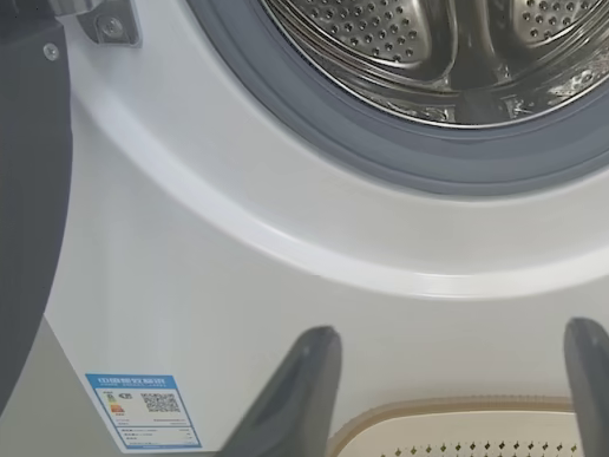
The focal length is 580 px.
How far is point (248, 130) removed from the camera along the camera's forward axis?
0.354 metres

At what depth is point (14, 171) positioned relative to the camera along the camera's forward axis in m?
0.279

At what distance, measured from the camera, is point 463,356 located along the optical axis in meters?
0.431

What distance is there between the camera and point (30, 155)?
0.284 m

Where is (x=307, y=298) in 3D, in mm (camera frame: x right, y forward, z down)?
(3, 407, 47)

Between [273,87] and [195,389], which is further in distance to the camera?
[195,389]

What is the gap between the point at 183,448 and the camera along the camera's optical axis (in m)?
0.534

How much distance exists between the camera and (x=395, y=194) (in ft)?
1.214

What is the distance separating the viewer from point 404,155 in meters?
0.356

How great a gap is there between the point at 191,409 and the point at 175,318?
0.347 ft

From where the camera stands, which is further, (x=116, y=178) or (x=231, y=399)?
(x=231, y=399)

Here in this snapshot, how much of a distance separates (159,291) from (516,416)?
266 millimetres

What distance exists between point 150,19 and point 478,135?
0.195m

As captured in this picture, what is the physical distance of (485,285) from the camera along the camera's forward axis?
39.2 cm

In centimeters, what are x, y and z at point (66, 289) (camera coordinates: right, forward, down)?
(-14.7, 42.4, 4.0)

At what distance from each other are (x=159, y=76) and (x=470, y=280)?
227 mm

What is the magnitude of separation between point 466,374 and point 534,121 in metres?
0.207

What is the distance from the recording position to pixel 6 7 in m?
0.267

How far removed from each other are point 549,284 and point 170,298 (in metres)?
0.254

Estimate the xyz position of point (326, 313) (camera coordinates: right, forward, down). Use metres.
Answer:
(0.015, 0.415, 0.059)
